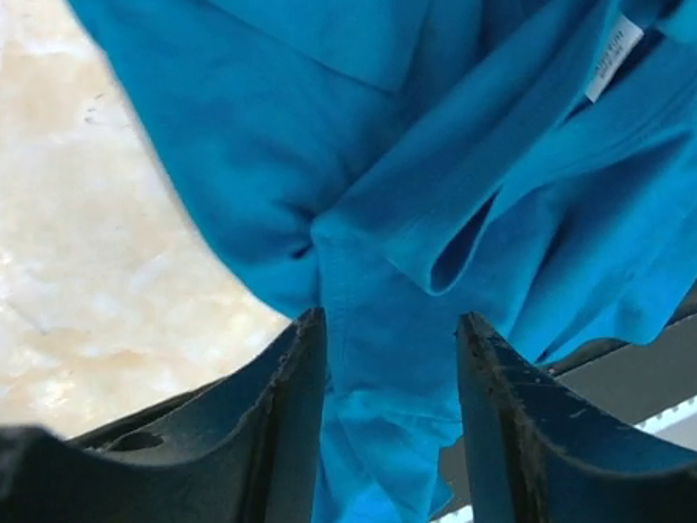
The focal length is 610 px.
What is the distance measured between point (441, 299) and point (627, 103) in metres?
0.11

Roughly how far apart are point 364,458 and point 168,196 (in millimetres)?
141

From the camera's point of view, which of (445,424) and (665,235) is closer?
(445,424)

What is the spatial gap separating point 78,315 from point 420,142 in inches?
6.43

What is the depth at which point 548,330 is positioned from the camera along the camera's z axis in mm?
266

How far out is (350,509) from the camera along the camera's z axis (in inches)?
11.17

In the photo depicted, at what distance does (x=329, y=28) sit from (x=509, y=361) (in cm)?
17.9

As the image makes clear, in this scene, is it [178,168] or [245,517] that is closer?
[245,517]

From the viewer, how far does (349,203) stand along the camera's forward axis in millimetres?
256

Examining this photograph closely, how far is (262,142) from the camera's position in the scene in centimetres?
25.7

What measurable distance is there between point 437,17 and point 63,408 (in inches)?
9.29

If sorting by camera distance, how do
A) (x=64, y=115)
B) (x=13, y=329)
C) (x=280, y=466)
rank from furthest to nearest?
(x=13, y=329) → (x=64, y=115) → (x=280, y=466)

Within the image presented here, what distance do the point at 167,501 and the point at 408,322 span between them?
22.0cm

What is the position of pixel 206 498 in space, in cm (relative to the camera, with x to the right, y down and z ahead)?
(-1.3, 2.2, 5.8)

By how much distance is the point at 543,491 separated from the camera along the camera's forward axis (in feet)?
0.20

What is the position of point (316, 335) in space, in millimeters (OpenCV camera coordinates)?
(-7, 16, 133)

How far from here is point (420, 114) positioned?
0.855 feet

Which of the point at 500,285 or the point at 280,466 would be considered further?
the point at 500,285

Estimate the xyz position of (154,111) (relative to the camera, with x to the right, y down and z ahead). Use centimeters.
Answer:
(-7.7, -6.0, 24.5)

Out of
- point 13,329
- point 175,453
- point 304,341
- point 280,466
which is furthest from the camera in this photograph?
point 13,329

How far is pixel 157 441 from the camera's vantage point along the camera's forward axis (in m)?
0.08

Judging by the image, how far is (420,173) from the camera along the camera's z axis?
0.24m

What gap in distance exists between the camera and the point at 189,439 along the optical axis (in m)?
0.08
